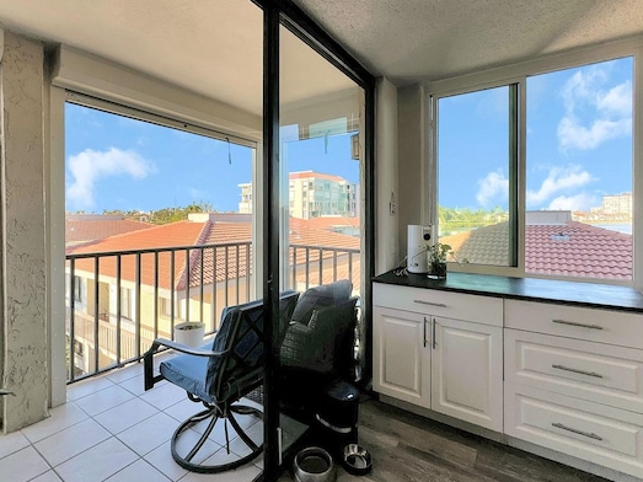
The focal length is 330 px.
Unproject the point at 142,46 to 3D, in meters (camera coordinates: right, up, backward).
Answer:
(-1.15, 1.24, -2.00)

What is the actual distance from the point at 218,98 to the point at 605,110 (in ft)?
9.53

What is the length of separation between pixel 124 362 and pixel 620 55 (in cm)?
431

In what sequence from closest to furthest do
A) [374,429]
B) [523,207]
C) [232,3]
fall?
[232,3]
[374,429]
[523,207]

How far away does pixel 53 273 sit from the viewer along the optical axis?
6.79ft

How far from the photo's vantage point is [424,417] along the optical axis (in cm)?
219

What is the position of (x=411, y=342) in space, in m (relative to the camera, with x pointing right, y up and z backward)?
(0.57, -0.65, -2.16)

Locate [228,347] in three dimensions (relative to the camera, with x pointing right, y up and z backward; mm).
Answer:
(-481, -539, -1647)

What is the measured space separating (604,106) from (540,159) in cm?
45

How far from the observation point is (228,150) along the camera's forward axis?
11.1 feet

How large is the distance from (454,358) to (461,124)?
5.78 feet

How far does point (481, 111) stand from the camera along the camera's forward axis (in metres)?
2.58

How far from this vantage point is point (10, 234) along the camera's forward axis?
1.81 meters

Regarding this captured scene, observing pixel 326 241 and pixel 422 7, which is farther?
pixel 326 241

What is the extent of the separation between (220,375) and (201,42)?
197 centimetres

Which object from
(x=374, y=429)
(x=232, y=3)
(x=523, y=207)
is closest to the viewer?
(x=232, y=3)

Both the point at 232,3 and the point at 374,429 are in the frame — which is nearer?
the point at 232,3

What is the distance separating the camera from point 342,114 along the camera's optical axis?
2363mm

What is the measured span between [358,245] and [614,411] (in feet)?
5.27

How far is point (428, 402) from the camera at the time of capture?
2109mm

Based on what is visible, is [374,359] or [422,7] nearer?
[422,7]

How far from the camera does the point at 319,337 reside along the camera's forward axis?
2.04m

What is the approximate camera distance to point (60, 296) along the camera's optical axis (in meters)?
2.11
